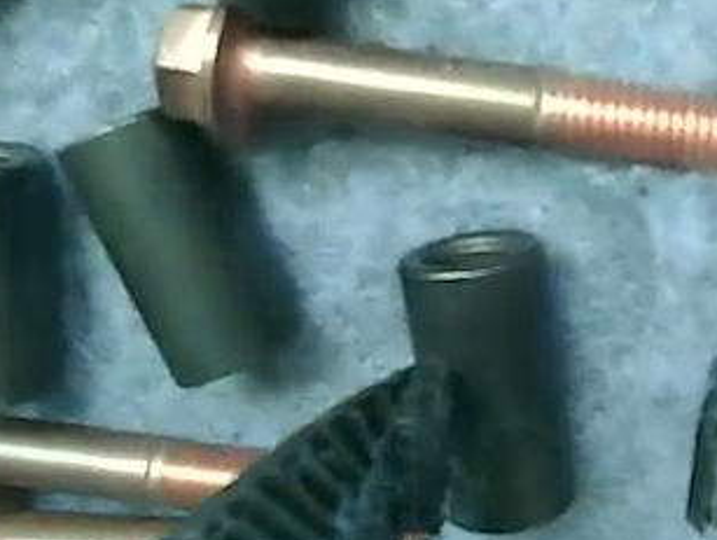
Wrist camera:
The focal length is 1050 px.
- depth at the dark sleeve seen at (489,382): 12.5 cm.
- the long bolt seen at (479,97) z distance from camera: 11.9 cm.
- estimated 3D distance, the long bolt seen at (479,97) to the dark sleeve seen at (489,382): 3.4 cm.
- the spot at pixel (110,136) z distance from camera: 13.3 cm.
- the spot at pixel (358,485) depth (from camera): 10.8 cm.
